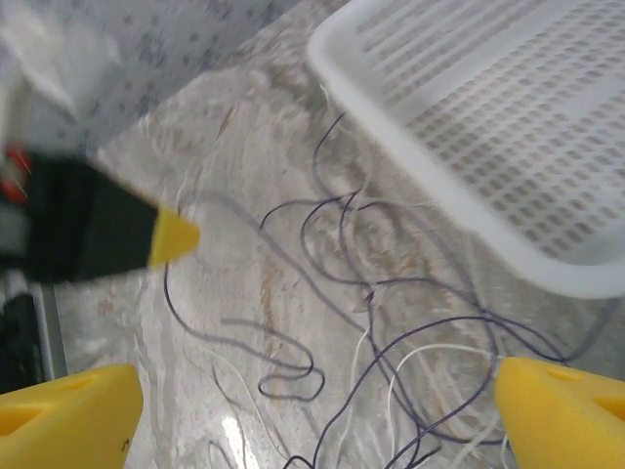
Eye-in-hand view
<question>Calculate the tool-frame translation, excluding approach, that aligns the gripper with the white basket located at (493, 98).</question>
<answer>Go 6.1 in right and 1.6 in up.</answer>
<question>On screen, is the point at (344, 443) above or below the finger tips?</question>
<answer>In the image, the point at (344, 443) is below the finger tips.</answer>
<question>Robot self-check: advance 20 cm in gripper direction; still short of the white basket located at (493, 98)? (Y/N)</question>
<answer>Y</answer>
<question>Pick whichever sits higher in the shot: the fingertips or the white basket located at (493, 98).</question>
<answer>In the shot, the white basket located at (493, 98) appears higher than the fingertips.</answer>
